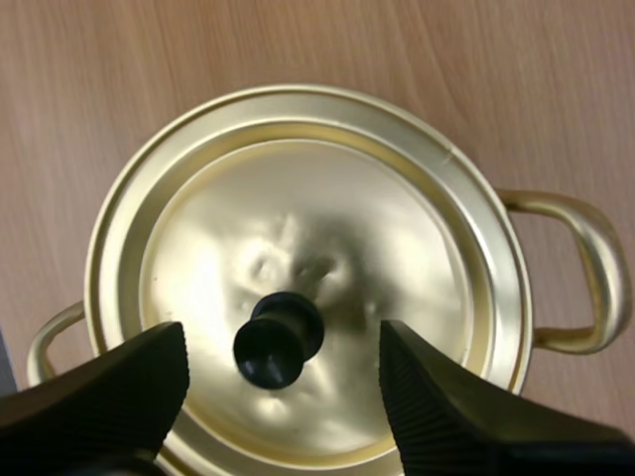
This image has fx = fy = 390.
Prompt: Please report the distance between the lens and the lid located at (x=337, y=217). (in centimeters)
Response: Depth: 15 cm.

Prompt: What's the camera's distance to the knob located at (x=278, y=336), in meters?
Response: Roughly 0.12 m.

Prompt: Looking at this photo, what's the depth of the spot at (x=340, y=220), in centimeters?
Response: 15 cm or so.

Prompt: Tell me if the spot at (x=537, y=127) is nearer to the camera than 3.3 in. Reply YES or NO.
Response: NO

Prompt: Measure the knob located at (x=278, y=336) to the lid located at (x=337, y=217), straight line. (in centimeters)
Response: They're about 5 cm apart.

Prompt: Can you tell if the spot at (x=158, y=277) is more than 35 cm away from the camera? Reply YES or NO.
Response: NO

